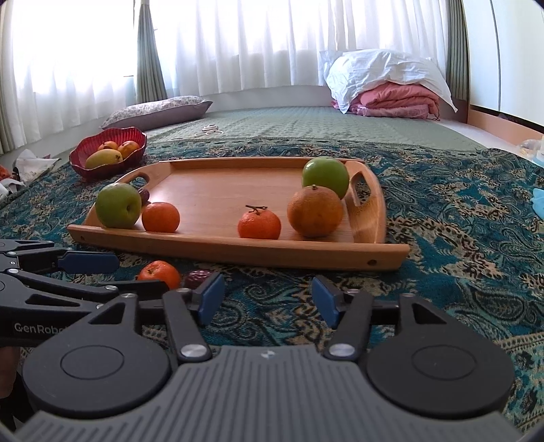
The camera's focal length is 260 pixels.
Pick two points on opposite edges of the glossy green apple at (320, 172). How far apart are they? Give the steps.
Real size ≈ 5.5 cm
Edge pixels: (304, 167), (348, 182)
Apparent size = √((348 - 304)² + (182 - 167)²) = 46 px
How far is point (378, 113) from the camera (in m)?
1.135
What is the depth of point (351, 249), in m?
0.191
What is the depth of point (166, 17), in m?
1.352
